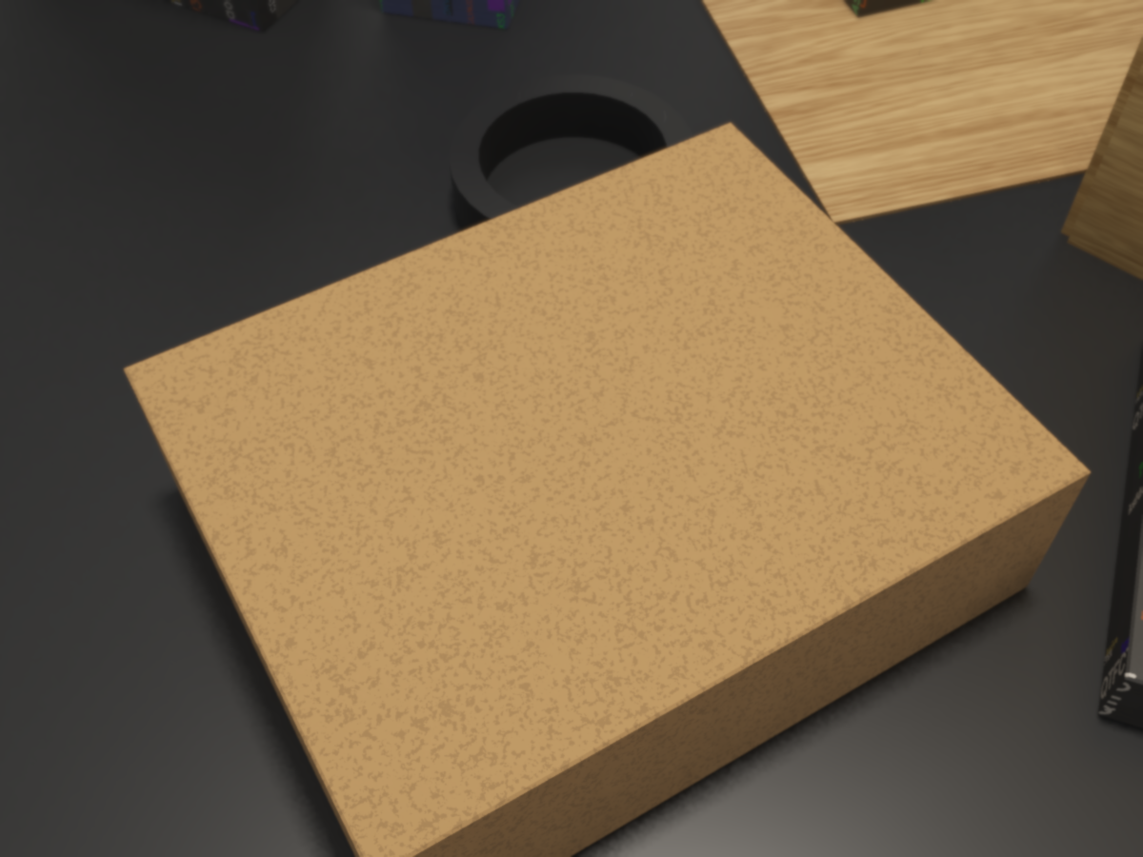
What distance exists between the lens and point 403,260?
409 millimetres

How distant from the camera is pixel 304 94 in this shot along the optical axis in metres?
0.56

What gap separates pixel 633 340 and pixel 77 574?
0.20m

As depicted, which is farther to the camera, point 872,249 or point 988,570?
point 872,249

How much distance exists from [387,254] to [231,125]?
11.1 cm

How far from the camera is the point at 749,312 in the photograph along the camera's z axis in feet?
1.29

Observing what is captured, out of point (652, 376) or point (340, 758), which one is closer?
point (340, 758)

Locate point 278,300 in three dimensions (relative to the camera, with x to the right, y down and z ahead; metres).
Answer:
(-0.114, -0.050, 0.488)

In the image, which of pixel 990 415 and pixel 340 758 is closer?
pixel 340 758

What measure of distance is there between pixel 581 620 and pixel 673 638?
0.97 inches

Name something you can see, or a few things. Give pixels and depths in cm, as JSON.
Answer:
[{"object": "box", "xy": [595, 499], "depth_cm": 35.2}]

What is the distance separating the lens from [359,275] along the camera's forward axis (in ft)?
1.33

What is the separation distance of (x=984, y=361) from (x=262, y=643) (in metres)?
0.28

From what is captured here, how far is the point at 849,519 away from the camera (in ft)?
1.14

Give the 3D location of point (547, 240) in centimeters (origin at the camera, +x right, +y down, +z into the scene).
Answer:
(-0.8, -6.2, 41.4)

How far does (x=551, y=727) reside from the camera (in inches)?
12.23

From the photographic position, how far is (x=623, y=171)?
434 mm

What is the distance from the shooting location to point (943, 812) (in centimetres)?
36.4
